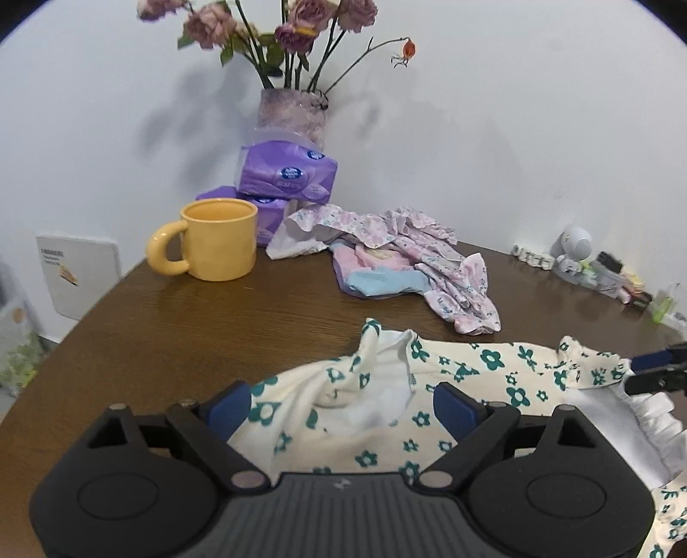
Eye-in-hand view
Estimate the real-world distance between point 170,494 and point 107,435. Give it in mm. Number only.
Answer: 39
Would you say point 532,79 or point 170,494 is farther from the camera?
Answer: point 532,79
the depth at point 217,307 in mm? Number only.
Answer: 319
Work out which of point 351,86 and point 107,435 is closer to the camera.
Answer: point 107,435
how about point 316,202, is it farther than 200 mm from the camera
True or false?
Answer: True
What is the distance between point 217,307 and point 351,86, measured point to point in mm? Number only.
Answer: 501
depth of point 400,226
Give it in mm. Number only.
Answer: 474
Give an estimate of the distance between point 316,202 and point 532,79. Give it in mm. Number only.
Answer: 561
